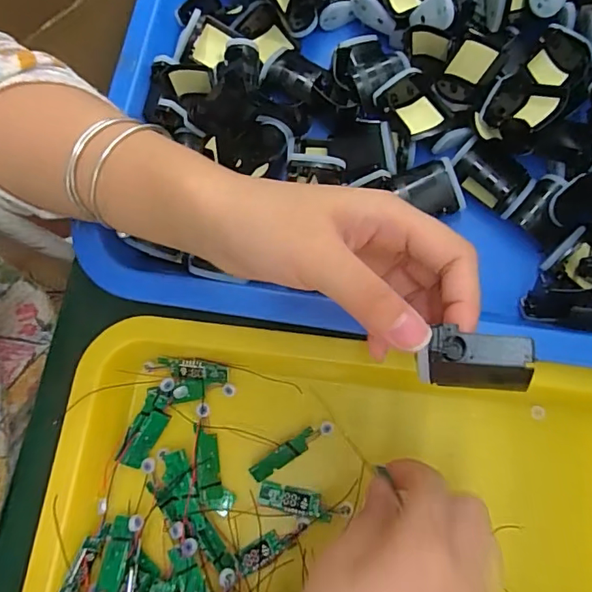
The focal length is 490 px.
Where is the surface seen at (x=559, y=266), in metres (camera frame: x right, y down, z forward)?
(0.161, -0.020, 0.290)

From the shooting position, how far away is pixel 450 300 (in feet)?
0.623

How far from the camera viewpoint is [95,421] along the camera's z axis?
0.286 meters

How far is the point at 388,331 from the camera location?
178mm

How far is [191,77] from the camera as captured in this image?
1.010 ft

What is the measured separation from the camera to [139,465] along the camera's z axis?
0.983ft

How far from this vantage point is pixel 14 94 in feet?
0.827

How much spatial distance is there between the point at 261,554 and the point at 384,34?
0.336 m

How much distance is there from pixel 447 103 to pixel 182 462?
0.881ft

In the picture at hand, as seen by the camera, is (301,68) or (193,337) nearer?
(193,337)

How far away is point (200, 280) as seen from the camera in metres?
0.284

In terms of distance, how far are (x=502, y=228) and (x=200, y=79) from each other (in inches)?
8.55

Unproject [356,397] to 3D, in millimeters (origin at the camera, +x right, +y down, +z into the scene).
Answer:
(38, 58, 302)

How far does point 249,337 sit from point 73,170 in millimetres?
126

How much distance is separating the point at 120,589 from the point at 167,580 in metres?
0.023

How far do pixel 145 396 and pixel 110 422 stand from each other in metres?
0.022

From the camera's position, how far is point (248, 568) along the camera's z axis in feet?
0.936

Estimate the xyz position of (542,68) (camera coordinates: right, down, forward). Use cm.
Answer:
(16.0, -14.7, 29.4)

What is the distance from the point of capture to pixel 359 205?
0.195 m

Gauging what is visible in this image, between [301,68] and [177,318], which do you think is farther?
[301,68]

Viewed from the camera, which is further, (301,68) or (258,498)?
(301,68)
